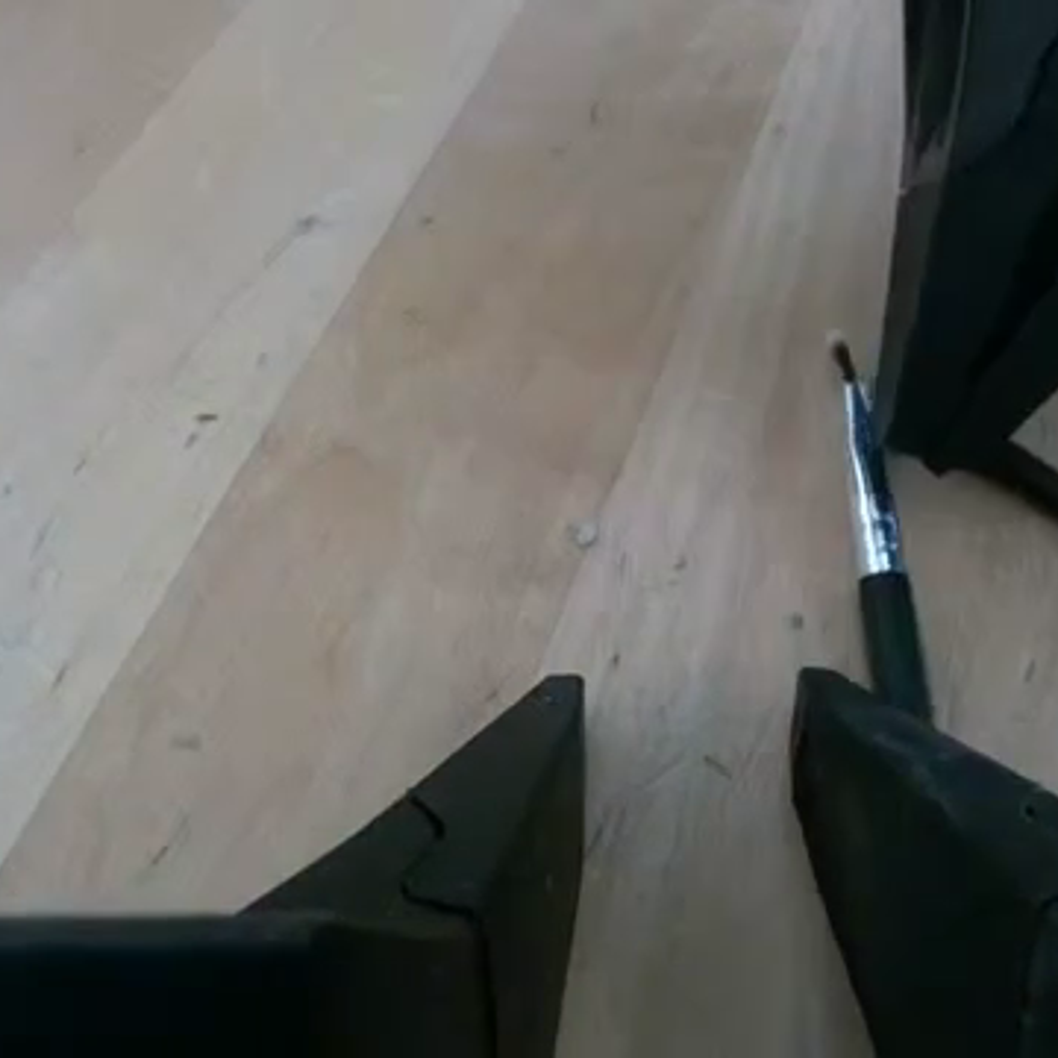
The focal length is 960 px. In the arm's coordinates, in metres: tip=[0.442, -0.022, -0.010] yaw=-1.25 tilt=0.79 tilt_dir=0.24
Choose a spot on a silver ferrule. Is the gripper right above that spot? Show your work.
Silver ferrule: pixel (874, 515)
Going straight down, the gripper lands at: (680, 716)
Offset right in the image: about 0.027 m
Offset up in the image: about 0.026 m
Image right, in the arm's axes = (cos(yaw), sin(yaw)) = (cos(-1.25), sin(-1.25)) = (0.315, -0.949)
Image up, in the arm's axes = (-sin(yaw), cos(yaw)) = (0.949, 0.315)
Move = offset right * image right + offset up * image up = 0.027 * (0.315, -0.949) + 0.026 * (0.949, 0.315) = (0.033, -0.017) m
Target = tip + move = (0.442, -0.022) + (0.033, -0.017) = (0.475, -0.039) m
Length of the move = sqrt(0.033^2 + (-0.017)^2) = 0.037 m
Lined up (within 0.02 m)? 0.037 >= 0.02, so no
